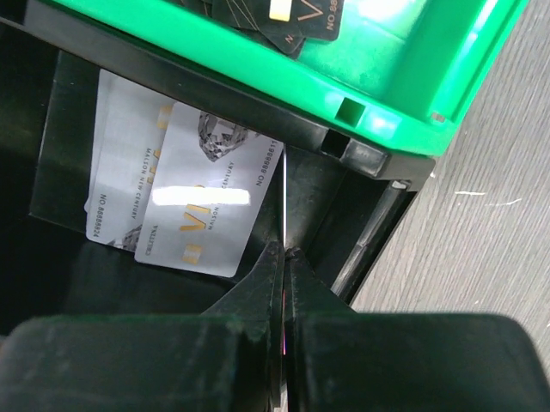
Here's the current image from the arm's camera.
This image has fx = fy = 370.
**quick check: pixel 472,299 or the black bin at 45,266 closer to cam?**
The black bin at 45,266

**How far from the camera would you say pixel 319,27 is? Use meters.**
0.160m

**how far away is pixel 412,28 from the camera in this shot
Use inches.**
6.4in

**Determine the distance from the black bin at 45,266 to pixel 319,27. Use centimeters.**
16.0cm

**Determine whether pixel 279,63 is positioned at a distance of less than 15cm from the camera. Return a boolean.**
True

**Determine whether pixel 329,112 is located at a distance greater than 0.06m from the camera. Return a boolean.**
True

